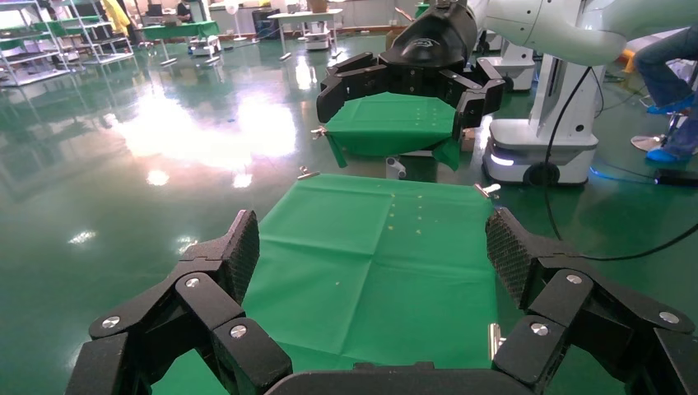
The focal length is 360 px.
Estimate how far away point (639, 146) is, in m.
2.786
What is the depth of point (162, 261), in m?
2.050
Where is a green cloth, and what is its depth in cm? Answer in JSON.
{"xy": [202, 29], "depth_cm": 698.0}
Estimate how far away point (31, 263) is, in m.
2.027
